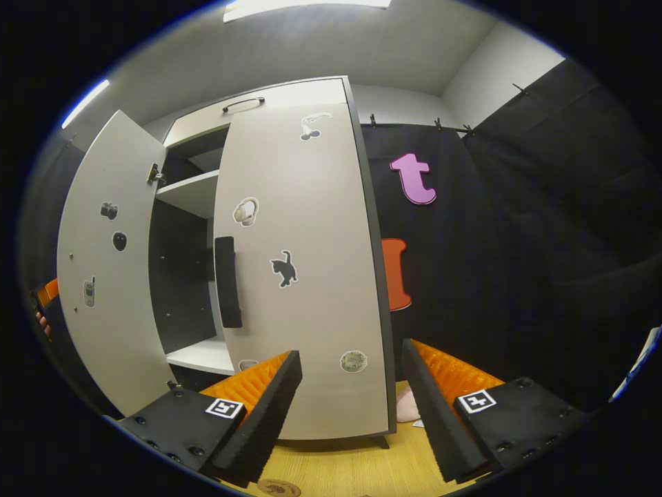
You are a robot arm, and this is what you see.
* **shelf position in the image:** 185,194
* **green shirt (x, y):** Not in view
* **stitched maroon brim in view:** False
